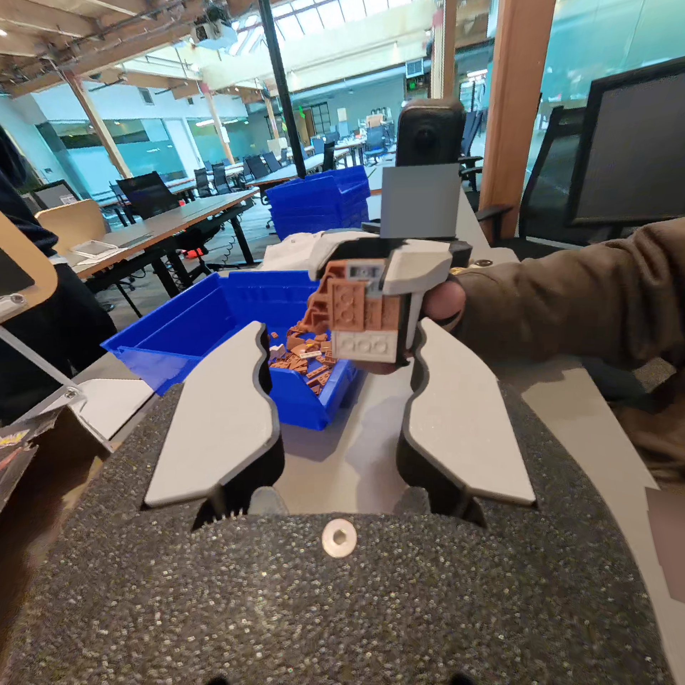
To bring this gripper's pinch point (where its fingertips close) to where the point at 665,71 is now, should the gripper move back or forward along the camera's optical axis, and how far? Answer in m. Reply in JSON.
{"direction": "forward", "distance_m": 0.414}

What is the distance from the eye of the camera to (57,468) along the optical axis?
32.5 cm

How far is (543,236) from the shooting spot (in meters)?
1.452

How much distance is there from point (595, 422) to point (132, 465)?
0.357 metres

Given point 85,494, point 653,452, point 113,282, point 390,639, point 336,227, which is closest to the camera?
point 390,639

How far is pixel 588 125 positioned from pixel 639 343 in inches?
26.31

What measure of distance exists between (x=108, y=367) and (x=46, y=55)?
309.52 inches

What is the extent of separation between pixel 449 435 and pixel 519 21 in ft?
5.988

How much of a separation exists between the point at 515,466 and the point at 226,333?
0.523 m

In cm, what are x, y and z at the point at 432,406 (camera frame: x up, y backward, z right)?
(-1.8, -8.1, 2.5)

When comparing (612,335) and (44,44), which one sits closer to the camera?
(612,335)

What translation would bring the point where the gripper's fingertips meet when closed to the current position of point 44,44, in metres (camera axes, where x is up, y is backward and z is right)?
(4.866, -4.551, -4.875)

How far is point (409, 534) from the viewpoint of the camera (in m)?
0.050

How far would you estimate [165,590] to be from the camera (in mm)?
44

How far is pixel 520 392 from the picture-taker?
313 millimetres

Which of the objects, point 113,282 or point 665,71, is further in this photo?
point 113,282

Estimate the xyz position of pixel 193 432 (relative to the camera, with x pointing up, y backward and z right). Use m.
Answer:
(-0.023, -0.073, -0.038)

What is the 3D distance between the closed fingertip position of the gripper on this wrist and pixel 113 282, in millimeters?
2090

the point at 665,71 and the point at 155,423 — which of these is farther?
the point at 665,71

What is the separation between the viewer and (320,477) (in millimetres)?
275

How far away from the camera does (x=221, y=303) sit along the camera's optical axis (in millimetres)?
509

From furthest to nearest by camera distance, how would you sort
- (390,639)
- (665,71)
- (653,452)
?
(665,71) > (653,452) > (390,639)

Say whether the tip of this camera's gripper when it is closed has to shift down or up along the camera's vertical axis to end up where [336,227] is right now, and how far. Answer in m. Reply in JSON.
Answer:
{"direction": "up", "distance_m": 0.363}

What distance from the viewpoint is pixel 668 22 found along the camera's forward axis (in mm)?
2043

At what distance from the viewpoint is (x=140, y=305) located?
9.550ft

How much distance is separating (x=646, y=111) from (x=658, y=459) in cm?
75.6

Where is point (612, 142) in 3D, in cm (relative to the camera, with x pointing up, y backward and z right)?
(45.2, -64.9, 60.8)
